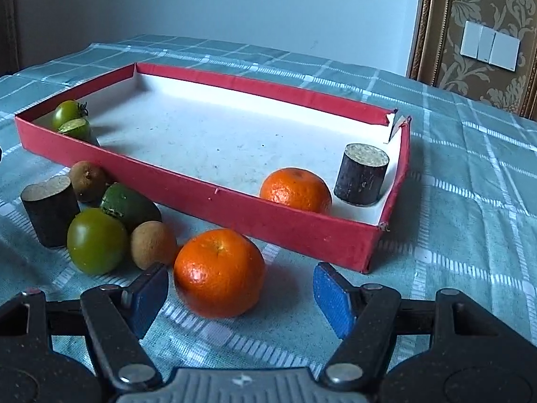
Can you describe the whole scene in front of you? A table covered with a teal checked cloth holds a shallow box with red sides and a white inside. An orange citrus fruit, a dark cylindrical piece and some small green items are in the box, while another orange fruit, a dark cylindrical piece and several green and brown items sit in front of it. Behind the table are a pale wall and, on the right, patterned wallpaper with a white switch panel.
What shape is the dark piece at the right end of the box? A short cylinder.
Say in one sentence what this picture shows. Your gripper is facing an orange citrus fruit on a cloth-covered table, with other small produce nearby and a shallow red-sided box behind.
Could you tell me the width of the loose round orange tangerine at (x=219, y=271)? 4.1 cm
